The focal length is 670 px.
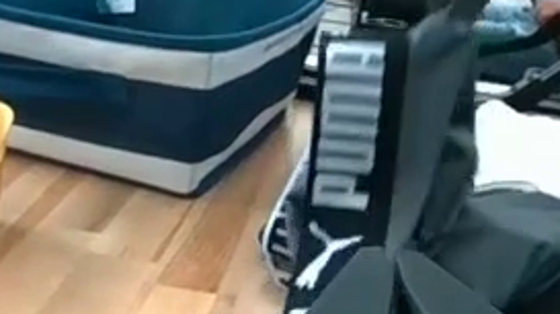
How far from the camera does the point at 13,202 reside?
1.649 ft

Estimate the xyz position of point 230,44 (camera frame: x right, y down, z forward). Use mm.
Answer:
(-33, -78, 469)

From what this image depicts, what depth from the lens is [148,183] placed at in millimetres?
535

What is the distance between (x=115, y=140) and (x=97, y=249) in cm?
9.5

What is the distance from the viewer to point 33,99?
514 mm

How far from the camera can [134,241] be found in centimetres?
47.2

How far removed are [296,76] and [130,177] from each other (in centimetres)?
20.8

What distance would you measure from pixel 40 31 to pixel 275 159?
0.23 m

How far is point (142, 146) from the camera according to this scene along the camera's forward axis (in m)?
0.51

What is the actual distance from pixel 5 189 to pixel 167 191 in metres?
0.12

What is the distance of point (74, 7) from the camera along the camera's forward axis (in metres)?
0.75

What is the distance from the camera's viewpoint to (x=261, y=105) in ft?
1.93

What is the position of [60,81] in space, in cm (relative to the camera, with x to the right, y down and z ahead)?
(-15.6, -5.4, 48.9)

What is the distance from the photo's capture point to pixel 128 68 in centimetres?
46.7

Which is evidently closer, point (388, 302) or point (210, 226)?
point (388, 302)

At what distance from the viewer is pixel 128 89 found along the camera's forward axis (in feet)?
1.57

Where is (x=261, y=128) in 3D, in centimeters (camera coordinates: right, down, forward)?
(-1.6, -2.6, 62.1)

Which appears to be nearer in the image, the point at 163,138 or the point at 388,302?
the point at 388,302

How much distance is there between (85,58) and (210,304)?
19.2 centimetres

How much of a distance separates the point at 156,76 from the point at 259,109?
0.478 ft
